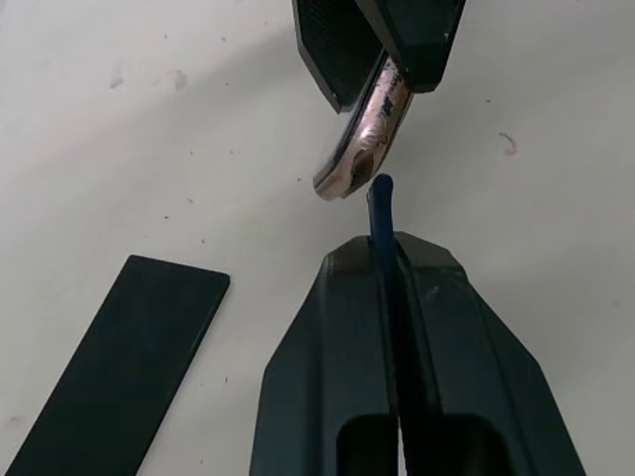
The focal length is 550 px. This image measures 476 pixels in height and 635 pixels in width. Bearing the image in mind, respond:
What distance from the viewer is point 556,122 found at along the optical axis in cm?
18.2

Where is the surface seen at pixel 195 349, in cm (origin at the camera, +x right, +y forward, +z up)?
(-4.3, 19.4, -3.9)

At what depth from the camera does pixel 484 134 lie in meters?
0.19

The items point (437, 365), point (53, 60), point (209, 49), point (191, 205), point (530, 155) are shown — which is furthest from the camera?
point (53, 60)

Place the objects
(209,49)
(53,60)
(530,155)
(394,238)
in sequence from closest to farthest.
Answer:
(394,238) → (530,155) → (209,49) → (53,60)

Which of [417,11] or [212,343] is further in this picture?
[212,343]

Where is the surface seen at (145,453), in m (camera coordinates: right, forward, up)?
(-0.056, 0.182, -0.070)

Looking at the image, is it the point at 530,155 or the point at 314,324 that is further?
the point at 530,155

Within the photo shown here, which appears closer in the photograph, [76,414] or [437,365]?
[437,365]

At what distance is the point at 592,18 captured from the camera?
201mm

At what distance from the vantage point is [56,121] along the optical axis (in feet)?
1.08

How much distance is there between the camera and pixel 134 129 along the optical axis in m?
0.29

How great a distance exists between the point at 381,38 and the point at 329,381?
0.07 meters

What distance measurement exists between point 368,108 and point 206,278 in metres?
0.12

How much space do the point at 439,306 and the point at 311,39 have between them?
91mm

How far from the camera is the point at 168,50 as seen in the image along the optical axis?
0.32m

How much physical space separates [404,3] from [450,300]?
2.18 inches

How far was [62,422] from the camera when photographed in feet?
0.65

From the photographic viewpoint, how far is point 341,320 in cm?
6.8

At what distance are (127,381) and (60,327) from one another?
0.06 meters

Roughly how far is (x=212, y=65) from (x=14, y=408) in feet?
0.61

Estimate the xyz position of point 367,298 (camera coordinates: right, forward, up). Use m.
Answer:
(0.006, 0.071, -0.008)

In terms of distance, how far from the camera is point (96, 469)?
0.599 ft
